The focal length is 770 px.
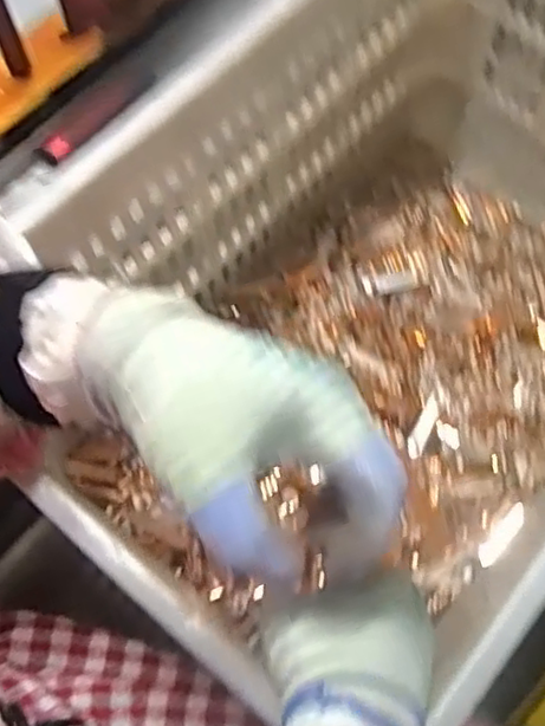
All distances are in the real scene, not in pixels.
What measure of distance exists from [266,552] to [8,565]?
42.6 cm

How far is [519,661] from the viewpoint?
4.020 ft

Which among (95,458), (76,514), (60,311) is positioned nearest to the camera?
(60,311)

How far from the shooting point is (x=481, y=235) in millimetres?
759

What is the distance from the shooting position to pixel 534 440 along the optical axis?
24.63 inches

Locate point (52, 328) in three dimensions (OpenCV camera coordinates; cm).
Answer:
(-8.7, -1.1, 32.1)

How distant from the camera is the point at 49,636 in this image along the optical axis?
487mm

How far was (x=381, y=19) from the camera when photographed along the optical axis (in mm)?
645

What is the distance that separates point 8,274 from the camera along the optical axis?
0.346 m

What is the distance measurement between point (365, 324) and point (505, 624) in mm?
343

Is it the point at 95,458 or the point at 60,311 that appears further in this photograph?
the point at 95,458

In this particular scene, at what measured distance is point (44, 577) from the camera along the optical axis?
64.9 centimetres

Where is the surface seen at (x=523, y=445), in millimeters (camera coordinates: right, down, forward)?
(210, 71, 623)

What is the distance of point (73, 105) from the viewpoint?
1.969 feet

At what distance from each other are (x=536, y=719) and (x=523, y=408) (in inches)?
16.52

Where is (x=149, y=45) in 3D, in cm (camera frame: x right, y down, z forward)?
(-8.7, -22.6, 61.6)

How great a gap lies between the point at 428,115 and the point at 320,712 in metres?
0.640

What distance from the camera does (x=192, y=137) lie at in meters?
0.492

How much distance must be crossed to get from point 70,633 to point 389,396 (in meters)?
0.306

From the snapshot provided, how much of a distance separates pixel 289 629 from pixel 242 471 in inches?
3.16

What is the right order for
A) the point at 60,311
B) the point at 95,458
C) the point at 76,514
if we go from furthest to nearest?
the point at 95,458
the point at 76,514
the point at 60,311
